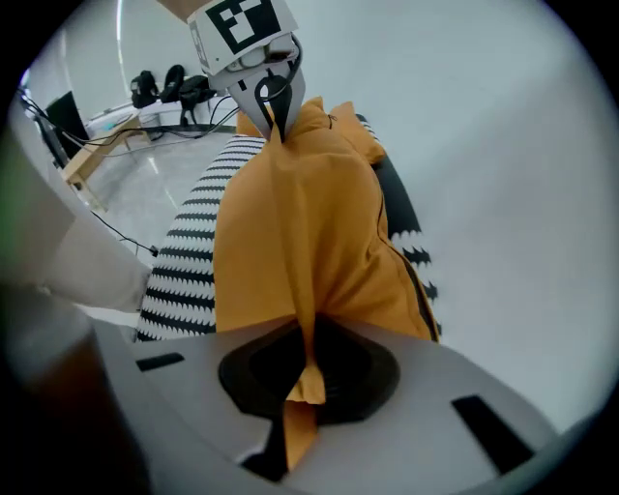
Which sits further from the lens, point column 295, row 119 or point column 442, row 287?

Point column 442, row 287.

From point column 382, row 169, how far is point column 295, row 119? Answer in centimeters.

27.8 centimetres.

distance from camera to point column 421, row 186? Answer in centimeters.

28.0 centimetres.

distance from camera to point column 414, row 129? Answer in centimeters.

29.5 centimetres.

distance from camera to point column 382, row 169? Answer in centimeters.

34.1 centimetres.

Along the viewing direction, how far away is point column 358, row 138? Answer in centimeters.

32.5 centimetres.

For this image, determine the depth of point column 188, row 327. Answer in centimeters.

28.0 centimetres.

